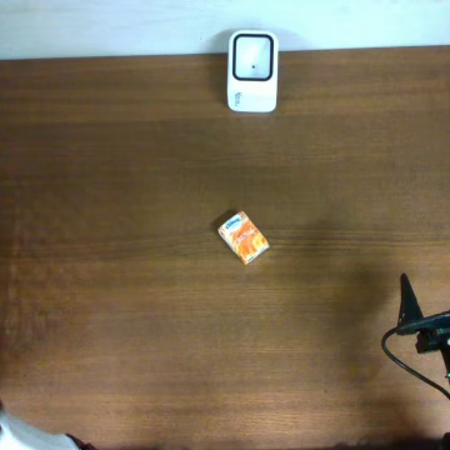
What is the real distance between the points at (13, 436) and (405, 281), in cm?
49.3
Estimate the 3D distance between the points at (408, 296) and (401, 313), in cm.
3.8
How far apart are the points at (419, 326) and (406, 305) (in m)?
0.030
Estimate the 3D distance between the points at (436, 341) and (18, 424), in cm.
49.1
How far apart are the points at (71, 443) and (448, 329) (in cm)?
47.6
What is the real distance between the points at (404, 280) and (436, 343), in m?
0.089
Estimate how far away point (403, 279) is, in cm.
76.1
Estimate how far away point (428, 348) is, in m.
0.732
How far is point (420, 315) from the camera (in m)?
0.706
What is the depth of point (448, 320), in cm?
70.1
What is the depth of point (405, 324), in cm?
71.3
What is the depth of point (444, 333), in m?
0.696
